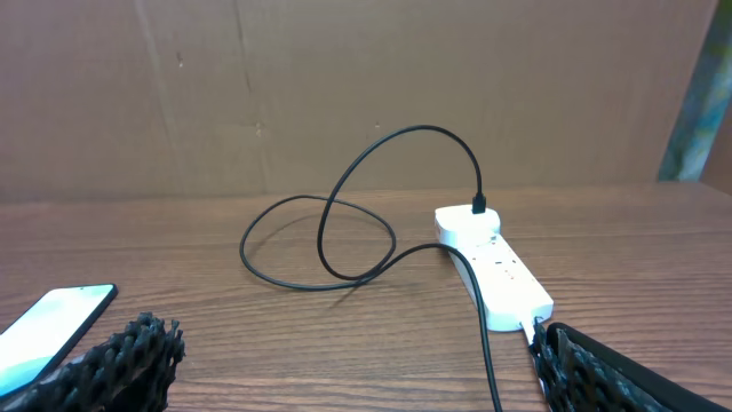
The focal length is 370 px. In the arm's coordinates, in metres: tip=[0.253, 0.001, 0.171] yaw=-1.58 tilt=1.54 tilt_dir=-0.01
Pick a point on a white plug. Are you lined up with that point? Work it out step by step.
White plug: at (517, 299)
Where the gripper would land, going straight down: below the image
Error right in the image: about 0.131 m
Error up in the image: about 0.191 m
Image right, in the arm's axes = (cos(yaw), sin(yaw)) = (cos(-1.58), sin(-1.58)) = (-0.009, -1.000)
Image up, in the arm's axes = (-sin(yaw), cos(yaw)) = (1.000, -0.009)
Move = error right * image right + error up * image up = 0.131 * (-0.009, -1.000) + 0.191 * (1.000, -0.009) = (0.190, -0.133) m
Target = tip + move = (0.253, 0.001) + (0.190, -0.133) = (0.443, -0.132) m
Length of the move = sqrt(0.190^2 + (-0.133)^2) = 0.232 m
Lined up (within 0.02 m)? 0.232 >= 0.02, so no
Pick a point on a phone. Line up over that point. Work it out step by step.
Phone: at (39, 339)
Where the gripper would land, going straight down: below the image
Error right in the image: about -0.308 m
Error up in the image: about 0.177 m
Image right, in the arm's axes = (cos(yaw), sin(yaw)) = (cos(-1.58), sin(-1.58)) = (-0.009, -1.000)
Image up, in the arm's axes = (-sin(yaw), cos(yaw)) = (1.000, -0.009)
Move = error right * image right + error up * image up = -0.308 * (-0.009, -1.000) + 0.177 * (1.000, -0.009) = (0.180, 0.306) m
Target = tip + move = (0.253, 0.001) + (0.180, 0.306) = (0.433, 0.307) m
Length of the move = sqrt(0.180^2 + 0.306^2) = 0.355 m
Lined up before the move (within 0.02 m)? 0.355 >= 0.02, so no
